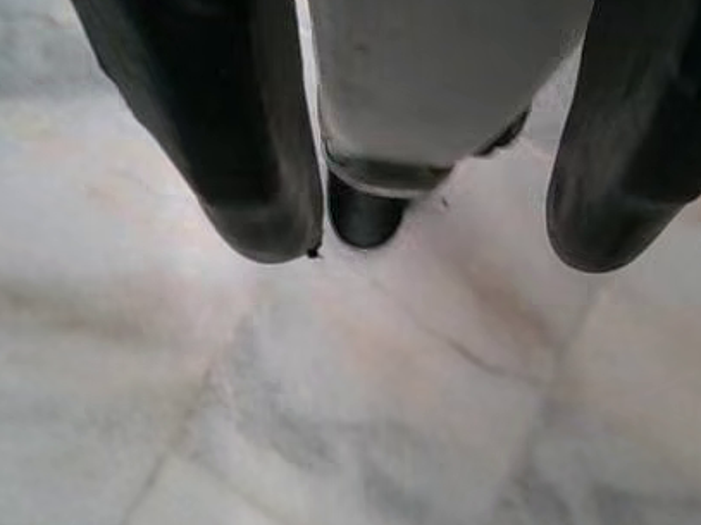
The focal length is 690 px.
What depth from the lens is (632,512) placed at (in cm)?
58.3

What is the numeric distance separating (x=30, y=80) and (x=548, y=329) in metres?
0.488

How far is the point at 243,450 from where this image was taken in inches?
22.87

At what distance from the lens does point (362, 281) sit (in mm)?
589

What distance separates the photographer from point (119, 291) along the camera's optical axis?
0.590 m

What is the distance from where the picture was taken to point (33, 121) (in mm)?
599

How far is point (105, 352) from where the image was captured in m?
0.587

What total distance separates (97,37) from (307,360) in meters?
0.519

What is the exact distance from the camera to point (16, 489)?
0.583m

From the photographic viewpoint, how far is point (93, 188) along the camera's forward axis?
0.595 m

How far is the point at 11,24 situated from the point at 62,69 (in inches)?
2.23

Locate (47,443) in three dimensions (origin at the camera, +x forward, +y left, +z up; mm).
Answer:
(584, 248, -149)

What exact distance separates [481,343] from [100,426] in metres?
0.326

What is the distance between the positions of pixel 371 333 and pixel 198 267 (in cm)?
15.4

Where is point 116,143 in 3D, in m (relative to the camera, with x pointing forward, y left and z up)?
(0.598, 0.194, 0.100)

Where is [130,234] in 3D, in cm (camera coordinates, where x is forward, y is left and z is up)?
(59.2, 18.2, 2.3)

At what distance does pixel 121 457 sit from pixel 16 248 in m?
0.193

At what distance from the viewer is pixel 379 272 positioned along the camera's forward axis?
59.0 centimetres
